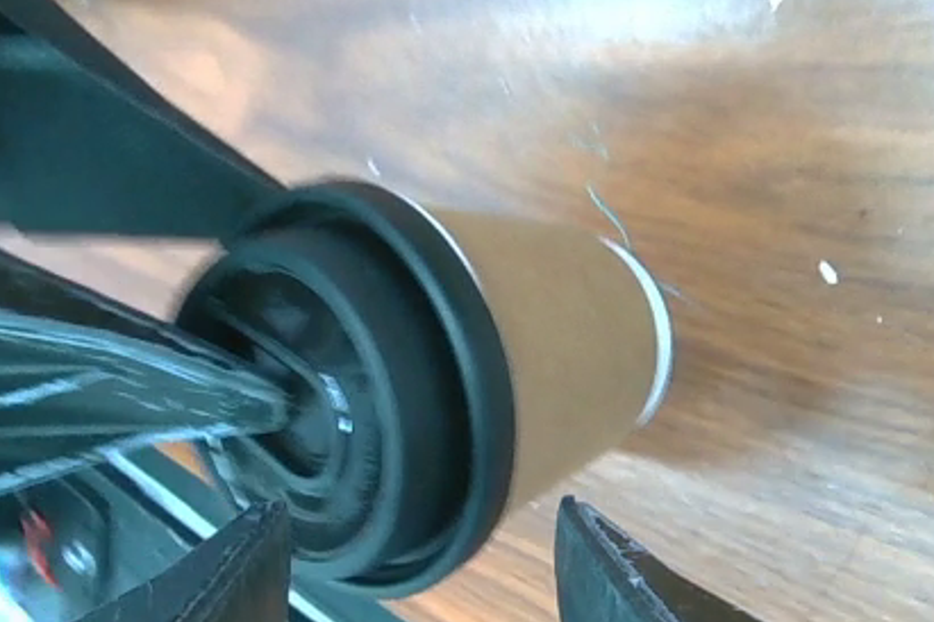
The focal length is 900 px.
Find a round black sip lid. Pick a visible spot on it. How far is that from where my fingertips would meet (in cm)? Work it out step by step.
Where the fingertips would meet: at (418, 514), depth ≈ 14.9 cm
Round black sip lid: at (346, 296), depth ≈ 16.1 cm
Forward = object depth - fingertip depth = 16.1 - 14.9 = 1.2 cm
Right of the fingertips ≈ -1.3 cm
Down from the fingertips ≈ -3.8 cm
Total distance = √(forward² + right² + down²) = √(1.2² + (-1.3)² + (-3.8)²) = 4.2 cm
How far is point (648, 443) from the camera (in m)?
0.246
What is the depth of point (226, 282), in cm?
18.0
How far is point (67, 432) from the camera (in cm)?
18.0
